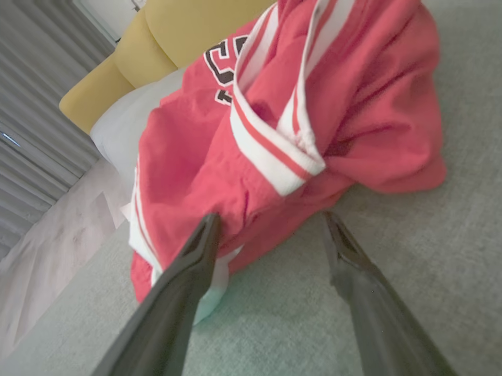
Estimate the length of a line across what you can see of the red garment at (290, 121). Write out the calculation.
Real span ≈ 14.9 cm
Opposite edges: (135, 187), (438, 59)
Span in pixels = √((438 − 135)² + (187 − 59)²) = 329 px
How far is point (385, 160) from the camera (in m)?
0.101
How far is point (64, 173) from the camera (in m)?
2.930
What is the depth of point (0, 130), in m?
2.517
